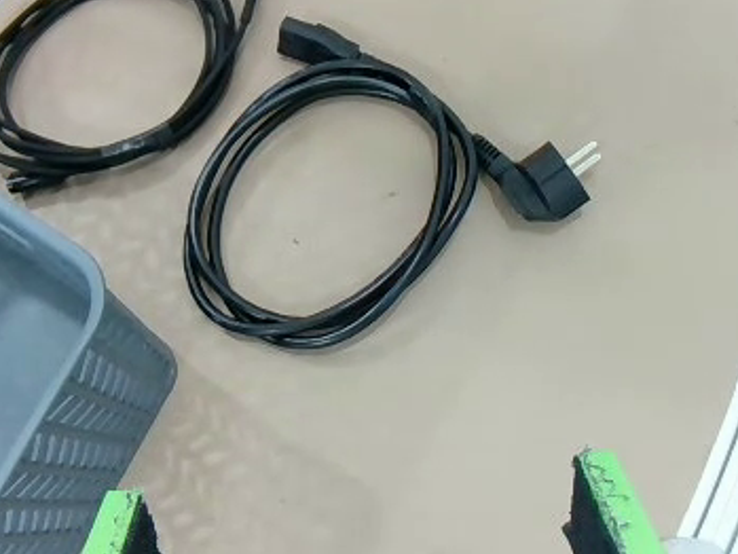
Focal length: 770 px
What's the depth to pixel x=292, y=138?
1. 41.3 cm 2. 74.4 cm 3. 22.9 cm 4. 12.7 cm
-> 1.
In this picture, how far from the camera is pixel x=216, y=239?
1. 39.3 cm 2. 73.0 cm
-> 1.
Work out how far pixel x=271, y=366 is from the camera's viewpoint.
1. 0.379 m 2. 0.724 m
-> 1.
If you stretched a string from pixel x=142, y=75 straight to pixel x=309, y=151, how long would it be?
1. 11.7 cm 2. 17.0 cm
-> 1.
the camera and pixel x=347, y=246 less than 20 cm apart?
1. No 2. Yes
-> 1.
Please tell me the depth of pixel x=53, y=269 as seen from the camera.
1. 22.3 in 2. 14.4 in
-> 2.
